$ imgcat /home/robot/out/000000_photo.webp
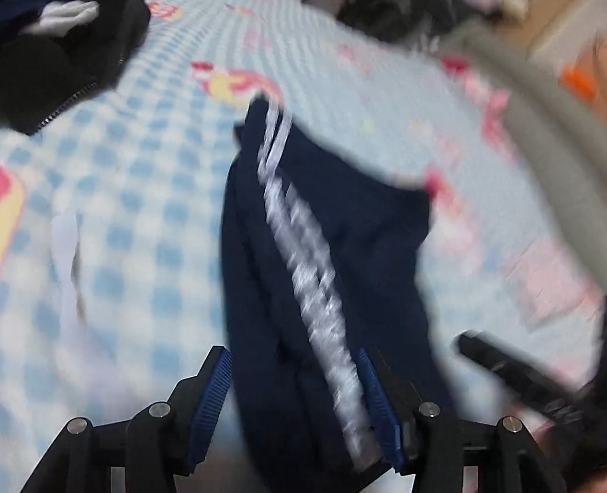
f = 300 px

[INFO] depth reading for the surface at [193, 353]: 12 cm
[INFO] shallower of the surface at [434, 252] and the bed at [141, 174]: the bed at [141, 174]
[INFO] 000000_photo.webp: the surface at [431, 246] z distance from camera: 29 cm
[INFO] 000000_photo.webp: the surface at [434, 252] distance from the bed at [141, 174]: 27 cm
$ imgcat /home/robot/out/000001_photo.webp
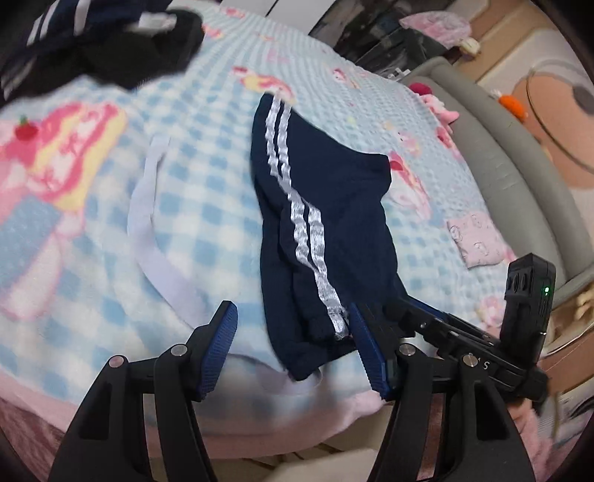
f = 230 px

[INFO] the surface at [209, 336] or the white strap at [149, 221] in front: the surface at [209, 336]
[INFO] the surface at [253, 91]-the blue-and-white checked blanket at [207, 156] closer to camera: the blue-and-white checked blanket at [207, 156]
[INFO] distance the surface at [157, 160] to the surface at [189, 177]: 3 cm
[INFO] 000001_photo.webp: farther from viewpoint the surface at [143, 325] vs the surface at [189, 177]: the surface at [189, 177]
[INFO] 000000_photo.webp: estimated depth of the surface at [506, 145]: 72 cm
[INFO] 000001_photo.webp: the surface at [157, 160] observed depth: 14 cm
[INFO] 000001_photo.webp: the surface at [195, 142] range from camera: 18 cm
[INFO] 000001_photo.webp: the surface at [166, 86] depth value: 18 cm
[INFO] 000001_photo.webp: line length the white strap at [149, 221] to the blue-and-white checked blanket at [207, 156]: 9 cm
